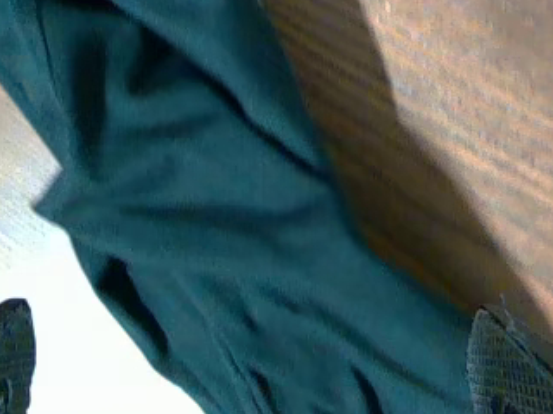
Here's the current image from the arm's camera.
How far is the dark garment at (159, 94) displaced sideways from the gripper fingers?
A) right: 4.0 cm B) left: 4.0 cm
B
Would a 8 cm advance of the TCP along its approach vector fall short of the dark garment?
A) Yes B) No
A
